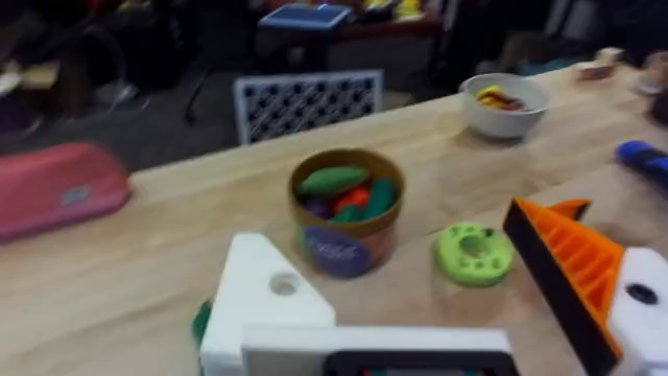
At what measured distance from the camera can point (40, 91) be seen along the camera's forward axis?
2.738 m

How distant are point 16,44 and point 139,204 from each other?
130.83 inches

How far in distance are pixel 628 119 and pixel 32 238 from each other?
1.030 meters

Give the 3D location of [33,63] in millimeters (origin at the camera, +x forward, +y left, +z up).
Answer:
(2776, 2172, 939)

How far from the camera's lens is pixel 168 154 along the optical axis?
7.857ft

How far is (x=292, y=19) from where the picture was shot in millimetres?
1543

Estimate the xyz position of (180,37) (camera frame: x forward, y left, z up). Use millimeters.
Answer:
(3332, 1324, 1355)

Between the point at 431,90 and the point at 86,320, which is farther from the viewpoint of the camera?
the point at 431,90

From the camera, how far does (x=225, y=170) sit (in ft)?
2.076

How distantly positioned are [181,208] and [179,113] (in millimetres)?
2486

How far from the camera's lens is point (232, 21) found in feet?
10.188

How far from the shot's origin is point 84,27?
2.901 m

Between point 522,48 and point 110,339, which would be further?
point 522,48

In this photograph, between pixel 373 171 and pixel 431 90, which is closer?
pixel 373 171

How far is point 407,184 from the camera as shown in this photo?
595mm

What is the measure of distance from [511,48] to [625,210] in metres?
2.258

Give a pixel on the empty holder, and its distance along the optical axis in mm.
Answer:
(453, 257), 452 mm

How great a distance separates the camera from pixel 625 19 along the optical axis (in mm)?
1462
